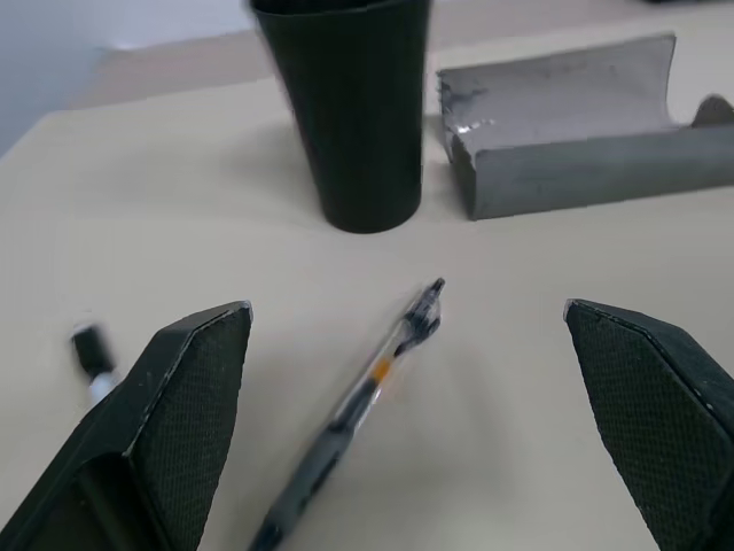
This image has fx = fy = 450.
[request] Check the photo: how much farther is the thin dark marker near (367,390) than pixel (622,362)?
[A] 0.153m [B] 0.101m
[reply] [B] 0.101m
[request] Is the white marker near (92,357) at less than 0.3m from the camera?
[A] Yes [B] No
[reply] [A] Yes
[request] What's the distance to pixel (379,320) from the camera position?
[A] 0.329m [B] 0.209m
[reply] [B] 0.209m
[request] From the viewpoint of this shot, is pixel (699,171) under 0.1m away?
[A] Yes [B] No
[reply] [B] No
[request] In this picture, how far from the camera is pixel (100,55)?
[A] 1.042m [B] 0.588m
[reply] [B] 0.588m
[request] Nearer to camera: pixel (555,78), or pixel (198,521)?
[A] pixel (555,78) [B] pixel (198,521)
[reply] [B] pixel (198,521)
